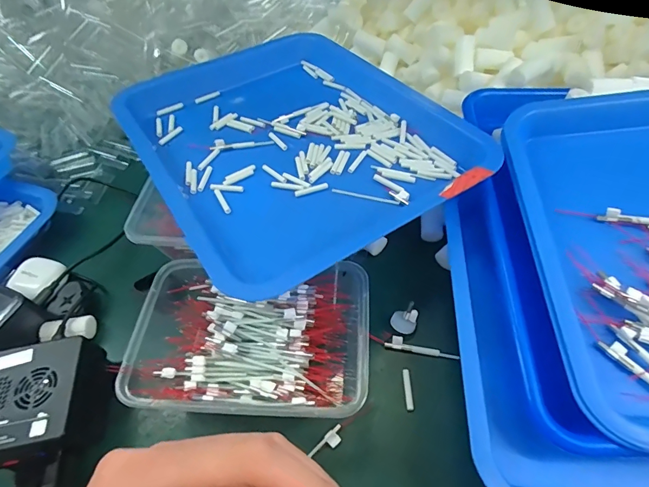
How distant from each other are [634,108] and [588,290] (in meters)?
0.19

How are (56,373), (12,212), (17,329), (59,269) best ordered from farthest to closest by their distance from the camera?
(12,212), (59,269), (17,329), (56,373)

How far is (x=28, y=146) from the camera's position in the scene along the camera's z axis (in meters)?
0.50

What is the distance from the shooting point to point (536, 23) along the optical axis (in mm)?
437

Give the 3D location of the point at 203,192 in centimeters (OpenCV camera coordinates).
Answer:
(-11.0, -4.7, 36.6)

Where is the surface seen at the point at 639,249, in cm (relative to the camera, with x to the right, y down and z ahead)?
(23.7, 0.4, 30.3)

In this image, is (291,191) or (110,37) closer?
(291,191)

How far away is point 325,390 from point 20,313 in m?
0.27

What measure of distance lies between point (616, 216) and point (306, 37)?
386 mm

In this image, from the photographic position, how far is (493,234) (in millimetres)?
324

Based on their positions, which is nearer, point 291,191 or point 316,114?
point 291,191

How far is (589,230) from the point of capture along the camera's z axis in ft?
1.04

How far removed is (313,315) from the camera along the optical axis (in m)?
0.32

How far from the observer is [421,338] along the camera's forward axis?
1.113ft

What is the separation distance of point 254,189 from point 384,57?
0.27 meters

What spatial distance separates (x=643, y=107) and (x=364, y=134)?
0.25m

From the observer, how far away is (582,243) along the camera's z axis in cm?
31.1

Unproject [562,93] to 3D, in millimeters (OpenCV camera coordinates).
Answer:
(228, -144, 386)

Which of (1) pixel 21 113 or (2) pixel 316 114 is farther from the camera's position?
(1) pixel 21 113

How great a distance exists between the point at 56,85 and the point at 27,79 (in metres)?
0.03

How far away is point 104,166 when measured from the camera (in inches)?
19.70

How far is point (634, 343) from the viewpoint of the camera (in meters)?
0.27

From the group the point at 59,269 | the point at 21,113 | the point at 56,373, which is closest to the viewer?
the point at 56,373
